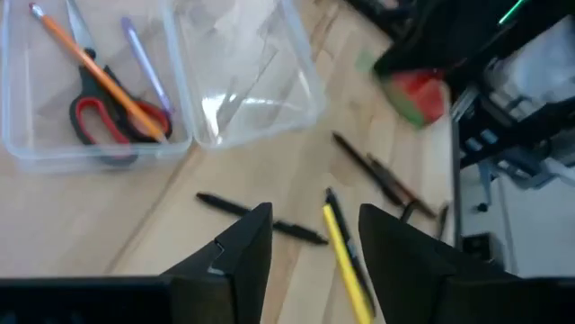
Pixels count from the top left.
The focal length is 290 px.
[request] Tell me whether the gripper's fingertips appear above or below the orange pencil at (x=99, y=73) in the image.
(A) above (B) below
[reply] (B) below
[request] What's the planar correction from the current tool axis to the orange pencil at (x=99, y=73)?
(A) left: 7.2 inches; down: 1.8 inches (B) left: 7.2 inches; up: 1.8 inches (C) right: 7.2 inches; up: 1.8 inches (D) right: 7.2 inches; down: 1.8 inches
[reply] (B) left: 7.2 inches; up: 1.8 inches
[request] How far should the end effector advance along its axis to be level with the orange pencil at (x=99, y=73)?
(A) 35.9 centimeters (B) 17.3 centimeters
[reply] (B) 17.3 centimeters
